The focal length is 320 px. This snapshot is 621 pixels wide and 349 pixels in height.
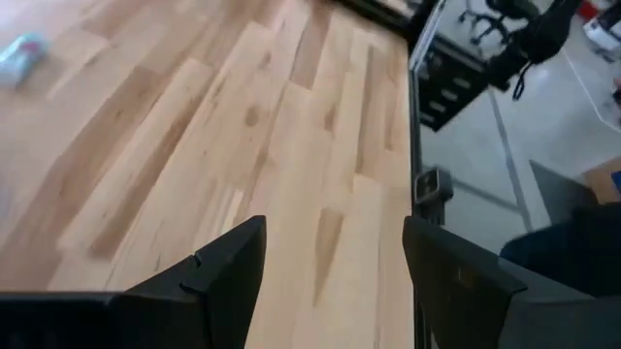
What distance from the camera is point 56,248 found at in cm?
26.4

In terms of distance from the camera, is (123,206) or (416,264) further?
(123,206)

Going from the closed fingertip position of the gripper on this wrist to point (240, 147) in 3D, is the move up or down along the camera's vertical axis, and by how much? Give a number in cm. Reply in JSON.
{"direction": "up", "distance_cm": 5.6}

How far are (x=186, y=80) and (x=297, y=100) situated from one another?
0.158 meters

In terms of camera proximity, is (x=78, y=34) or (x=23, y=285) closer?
(x=23, y=285)

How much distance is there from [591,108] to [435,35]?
3.931 m

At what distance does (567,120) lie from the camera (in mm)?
2987

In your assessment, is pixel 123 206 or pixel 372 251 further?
pixel 372 251

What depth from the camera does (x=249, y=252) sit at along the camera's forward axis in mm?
83

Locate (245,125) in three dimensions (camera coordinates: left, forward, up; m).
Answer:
(0.089, 0.415, 0.068)

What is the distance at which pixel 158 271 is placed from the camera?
11.30 inches

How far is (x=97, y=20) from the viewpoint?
1.332ft

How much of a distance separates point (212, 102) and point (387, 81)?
35.2 centimetres

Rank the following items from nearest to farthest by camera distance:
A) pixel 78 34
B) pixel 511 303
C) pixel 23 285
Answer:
pixel 511 303
pixel 23 285
pixel 78 34

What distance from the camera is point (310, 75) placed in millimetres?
525

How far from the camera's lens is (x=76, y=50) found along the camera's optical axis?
14.55 inches

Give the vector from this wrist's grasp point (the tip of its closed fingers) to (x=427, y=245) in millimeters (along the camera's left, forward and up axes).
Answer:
(-22, -22, 0)

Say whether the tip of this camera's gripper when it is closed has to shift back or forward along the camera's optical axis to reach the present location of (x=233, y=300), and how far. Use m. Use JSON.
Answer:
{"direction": "back", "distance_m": 0.037}

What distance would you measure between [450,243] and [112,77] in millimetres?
422

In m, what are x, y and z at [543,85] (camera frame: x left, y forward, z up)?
(-2.390, 3.208, 0.943)

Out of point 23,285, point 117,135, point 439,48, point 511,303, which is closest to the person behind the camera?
point 511,303

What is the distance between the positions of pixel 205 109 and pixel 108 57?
13.0cm

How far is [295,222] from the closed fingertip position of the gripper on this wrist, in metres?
0.266

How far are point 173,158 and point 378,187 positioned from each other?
0.275m

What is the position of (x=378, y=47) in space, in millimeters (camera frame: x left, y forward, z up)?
(-142, 667, 275)

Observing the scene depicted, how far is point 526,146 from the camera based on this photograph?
7.897 feet

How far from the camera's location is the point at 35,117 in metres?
0.312
